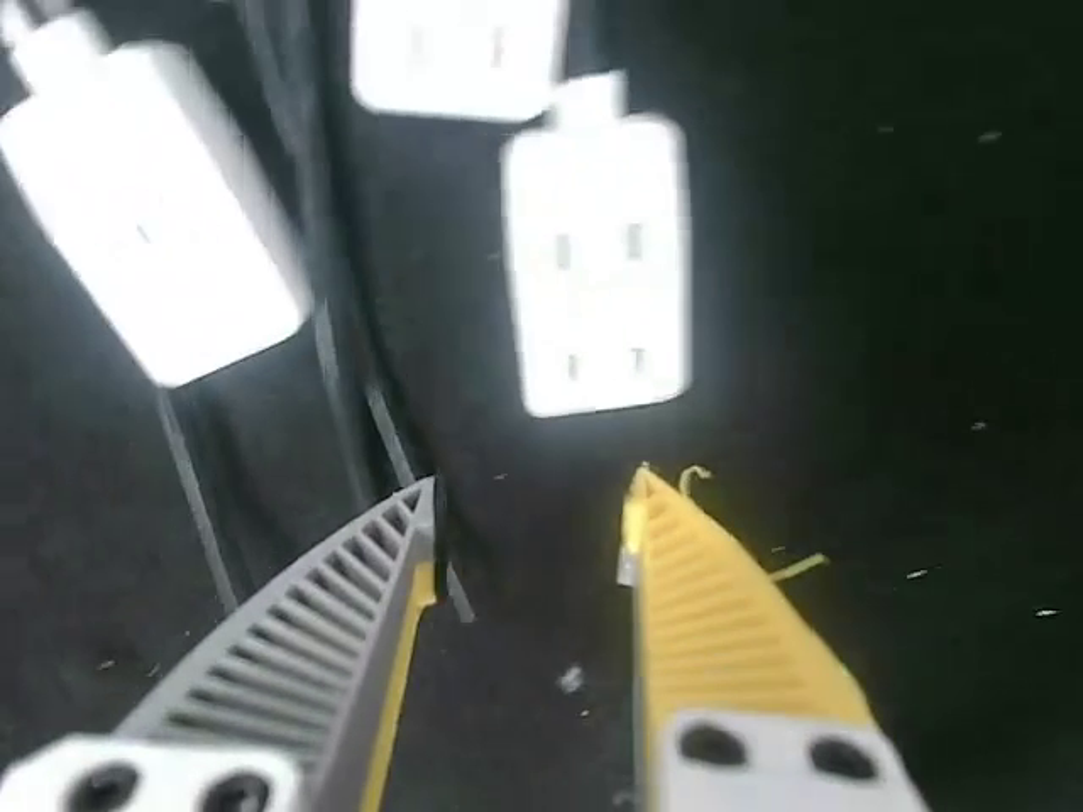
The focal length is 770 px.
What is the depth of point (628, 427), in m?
0.164
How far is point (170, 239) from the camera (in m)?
0.125
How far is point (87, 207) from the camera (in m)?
0.123
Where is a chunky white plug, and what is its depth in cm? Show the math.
Pixel: (154, 222)
Opposite edges: (48, 238), (239, 132)
Size in pixels = sqrt((239 - 48)**2 + (238 - 132)**2) = 218 px
Physical size ~ 3.6 cm
Depth = focal length * physical size / size in pixels = 770 * 3.6 / 218 = 12.7 cm
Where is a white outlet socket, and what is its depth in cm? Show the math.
Pixel: (601, 271)
Opposite edges: (588, 76), (607, 410)
Size in pixels = sqrt((607 - 588)**2 + (410 - 76)**2) = 335 px
Physical size ~ 6.3 cm
Depth = focal length * physical size / size in pixels = 770 * 6.3 / 335 = 14.5 cm
